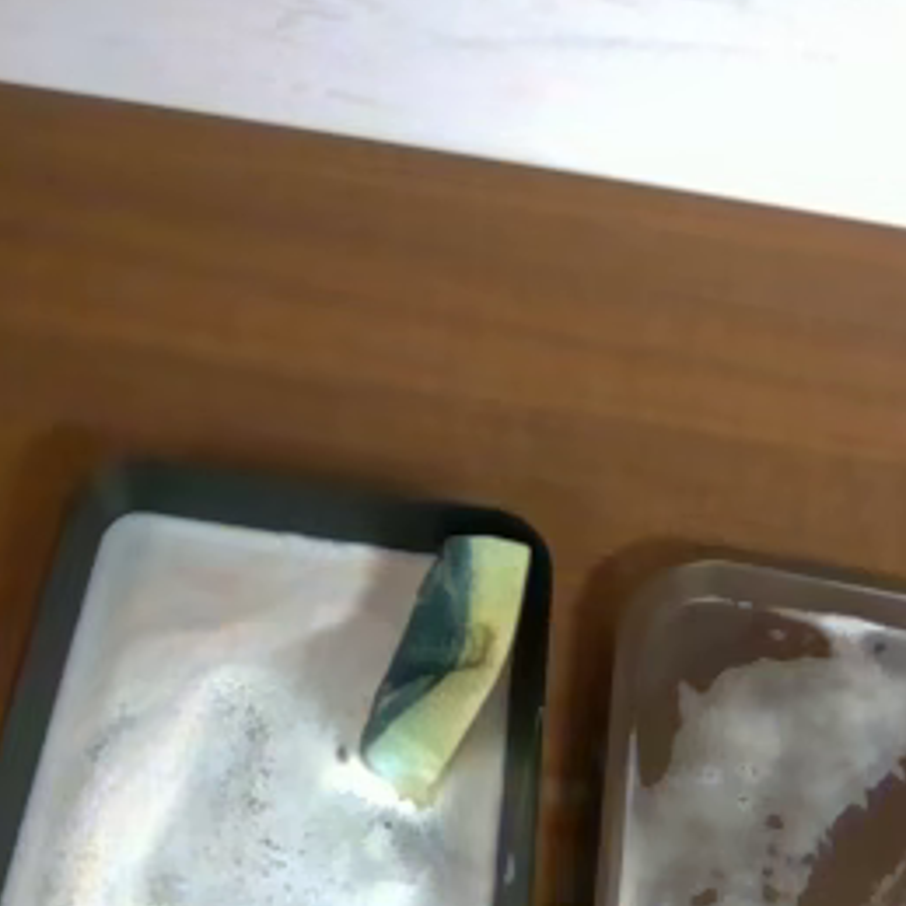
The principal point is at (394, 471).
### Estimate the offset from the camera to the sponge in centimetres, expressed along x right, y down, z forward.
[1.8, 6.8, 40.6]

